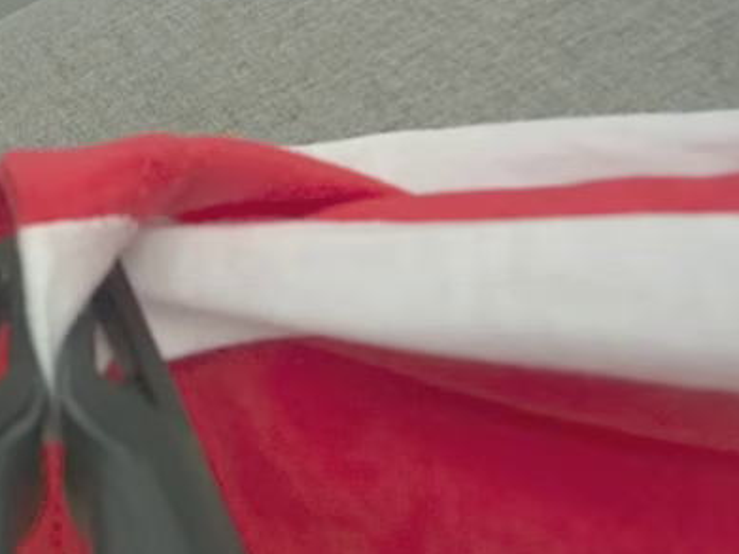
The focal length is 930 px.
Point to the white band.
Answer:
(664,305)

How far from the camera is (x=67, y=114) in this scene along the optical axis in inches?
7.56

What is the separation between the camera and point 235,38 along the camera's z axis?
0.670ft

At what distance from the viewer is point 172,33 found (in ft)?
0.678

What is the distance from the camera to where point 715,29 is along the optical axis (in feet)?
0.660

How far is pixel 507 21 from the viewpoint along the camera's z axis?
8.01 inches
